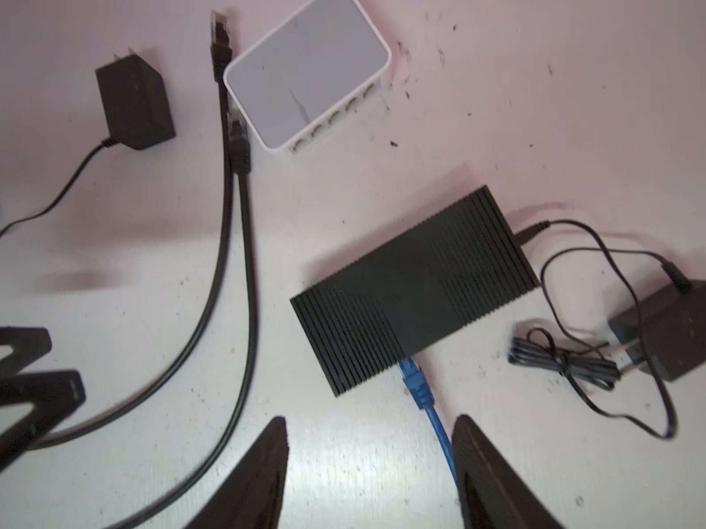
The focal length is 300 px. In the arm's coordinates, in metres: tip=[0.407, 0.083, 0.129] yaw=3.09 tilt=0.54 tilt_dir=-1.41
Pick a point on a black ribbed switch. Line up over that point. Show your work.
Black ribbed switch: pixel (412, 288)
Spot straight below the gripper: (380, 360)
Offset right in the picture ≈ 0.020 m
Offset up in the picture ≈ 0.042 m
Picture right, in the arm's axes = (cos(yaw), sin(yaw)) = (cos(3.09), sin(3.09)) = (-0.999, 0.052)
Picture up, in the arm's axes = (-sin(yaw), cos(yaw)) = (-0.052, -0.999)
Move = offset right × picture right + offset up × picture up = 0.020 × (-0.999, 0.052) + 0.042 × (-0.052, -0.999) = (-0.022, -0.041) m
Goal = tip + move = (0.407, 0.083) + (-0.022, -0.041) = (0.385, 0.042) m
Length of the move = √((-0.022)² + (-0.041)²) = 0.047 m
Lined up to begin with (within 0.02 m)? 0.047 ≥ 0.02, so no
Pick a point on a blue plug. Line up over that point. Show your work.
Blue plug: pixel (415, 381)
Spot straight below the gripper: (380, 360)
Offset right in the picture ≈ 0.022 m
Offset up in the picture ≈ -0.015 m
Picture right, in the arm's axes = (cos(yaw), sin(yaw)) = (cos(3.09), sin(3.09)) = (-0.999, 0.052)
Picture up, in the arm's axes = (-sin(yaw), cos(yaw)) = (-0.052, -0.999)
Move = offset right × picture right + offset up × picture up = 0.022 × (-0.999, 0.052) + (-0.015) × (-0.052, -0.999) = (-0.021, 0.016) m
Goal = tip + move = (0.407, 0.083) + (-0.021, 0.016) = (0.386, 0.099) m
Length of the move = √((-0.021)² + 0.016²) = 0.026 m
Lined up to begin with (within 0.02 m)? 0.026 ≥ 0.02, so no
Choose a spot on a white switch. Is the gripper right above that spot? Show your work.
White switch: pixel (307, 77)
Spot straight below the gripper: (380, 360)
Offset right in the picture ≈ -0.048 m
Offset up in the picture ≈ 0.175 m
Picture right, in the arm's axes = (cos(yaw), sin(yaw)) = (cos(3.09), sin(3.09)) = (-0.999, 0.052)
Picture up, in the arm's axes = (-sin(yaw), cos(yaw)) = (-0.052, -0.999)
Move = offset right × picture right + offset up × picture up = -0.048 × (-0.999, 0.052) + 0.175 × (-0.052, -0.999) = (0.039, -0.177) m
Goal = tip + move = (0.407, 0.083) + (0.039, -0.177) = (0.446, -0.094) m
Length of the move = √(0.039² + (-0.177)²) = 0.181 m
Lined up (within 0.02 m)? 0.181 ≥ 0.02, so no
